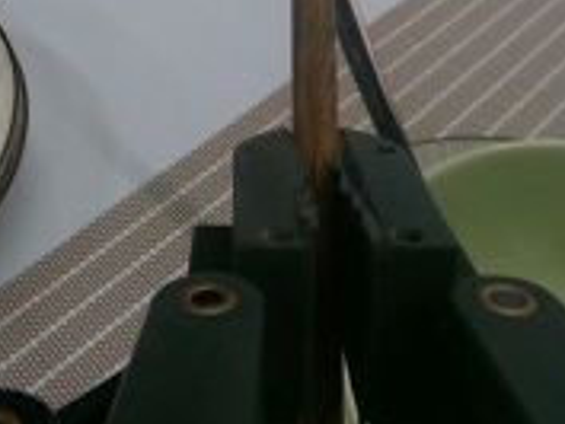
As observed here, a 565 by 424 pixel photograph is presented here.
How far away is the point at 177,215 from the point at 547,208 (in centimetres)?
12.6

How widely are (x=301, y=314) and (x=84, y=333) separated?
0.168 meters

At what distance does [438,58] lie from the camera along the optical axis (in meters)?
0.305

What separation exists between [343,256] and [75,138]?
0.209 m

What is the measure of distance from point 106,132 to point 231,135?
0.050 meters

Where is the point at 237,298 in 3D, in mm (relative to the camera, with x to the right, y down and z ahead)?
(-5, 8, 70)

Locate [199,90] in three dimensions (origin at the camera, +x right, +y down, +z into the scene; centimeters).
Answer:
(-3.5, -5.1, 29.0)

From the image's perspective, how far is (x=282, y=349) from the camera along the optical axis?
76mm

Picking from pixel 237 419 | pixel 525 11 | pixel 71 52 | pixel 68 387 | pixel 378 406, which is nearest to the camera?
pixel 237 419

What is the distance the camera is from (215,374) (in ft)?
0.196

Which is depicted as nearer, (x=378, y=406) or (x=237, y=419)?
(x=237, y=419)

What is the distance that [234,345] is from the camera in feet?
0.208

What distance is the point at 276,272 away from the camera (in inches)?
2.98

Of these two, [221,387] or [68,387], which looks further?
[68,387]

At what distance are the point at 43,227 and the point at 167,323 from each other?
7.82 inches

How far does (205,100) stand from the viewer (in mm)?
287

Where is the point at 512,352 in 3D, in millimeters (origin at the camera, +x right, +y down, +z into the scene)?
(21, 12, 65)

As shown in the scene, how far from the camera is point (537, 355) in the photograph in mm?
64

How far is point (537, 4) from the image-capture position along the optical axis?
1.080 feet

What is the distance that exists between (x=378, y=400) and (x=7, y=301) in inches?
7.32

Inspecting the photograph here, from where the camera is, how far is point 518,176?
189mm

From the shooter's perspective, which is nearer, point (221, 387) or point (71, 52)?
point (221, 387)

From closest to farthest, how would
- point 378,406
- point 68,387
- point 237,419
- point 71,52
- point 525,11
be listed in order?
1. point 237,419
2. point 378,406
3. point 68,387
4. point 71,52
5. point 525,11
